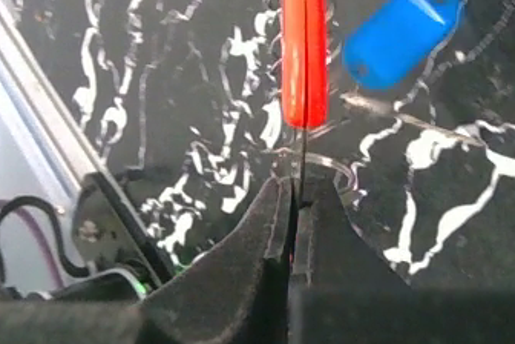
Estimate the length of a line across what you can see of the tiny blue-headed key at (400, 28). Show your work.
Real size ≈ 2.3 cm
Edges: (381, 8), (427, 56)
Size in the image = √((427 − 381)² + (56 − 8)²) = 66 px
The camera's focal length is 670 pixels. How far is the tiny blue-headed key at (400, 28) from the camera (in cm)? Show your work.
Depth = focal length × real size / size in the image = 670 × 2.3 / 66 = 23.3 cm
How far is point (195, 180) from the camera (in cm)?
36.4
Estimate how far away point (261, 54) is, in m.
0.310
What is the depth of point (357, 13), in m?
0.265
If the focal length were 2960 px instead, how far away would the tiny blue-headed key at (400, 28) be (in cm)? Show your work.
Depth = focal length × real size / size in the image = 2960 × 2.3 / 66 = 103.2 cm
